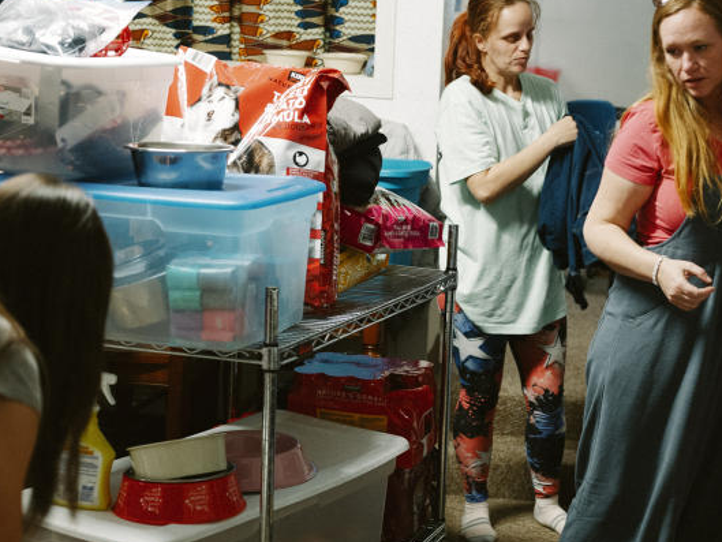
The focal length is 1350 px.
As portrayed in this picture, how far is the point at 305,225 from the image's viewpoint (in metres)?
2.48

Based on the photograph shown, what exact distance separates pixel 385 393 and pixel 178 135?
2.40 feet

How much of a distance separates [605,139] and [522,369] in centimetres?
71

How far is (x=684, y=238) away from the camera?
2524 mm

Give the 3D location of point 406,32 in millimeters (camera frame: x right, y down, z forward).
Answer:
(132, -680, 3901)

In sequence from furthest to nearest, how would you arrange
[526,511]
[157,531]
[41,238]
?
1. [526,511]
2. [157,531]
3. [41,238]

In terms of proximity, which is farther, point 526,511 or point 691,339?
point 526,511

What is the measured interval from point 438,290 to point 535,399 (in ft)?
2.21

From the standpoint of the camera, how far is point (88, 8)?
2454 mm

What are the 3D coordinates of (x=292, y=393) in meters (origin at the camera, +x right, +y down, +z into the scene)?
(-0.15, 0.28, 3.07)

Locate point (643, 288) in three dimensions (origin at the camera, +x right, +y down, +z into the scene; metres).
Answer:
(0.55, 0.03, 2.58)

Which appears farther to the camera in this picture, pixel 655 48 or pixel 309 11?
pixel 309 11

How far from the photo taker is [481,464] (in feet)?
11.8

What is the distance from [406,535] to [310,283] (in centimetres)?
72

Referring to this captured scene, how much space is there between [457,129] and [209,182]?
3.73 feet

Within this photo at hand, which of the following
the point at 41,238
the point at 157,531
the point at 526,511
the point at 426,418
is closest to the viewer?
the point at 41,238

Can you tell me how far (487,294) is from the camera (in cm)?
342

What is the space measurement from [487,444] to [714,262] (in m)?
1.23

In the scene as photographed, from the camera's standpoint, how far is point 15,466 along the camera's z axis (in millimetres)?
1426

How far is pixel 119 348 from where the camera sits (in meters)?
2.38

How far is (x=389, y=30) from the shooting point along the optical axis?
3915mm

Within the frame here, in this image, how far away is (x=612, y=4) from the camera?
29.5ft

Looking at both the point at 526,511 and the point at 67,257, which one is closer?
the point at 67,257
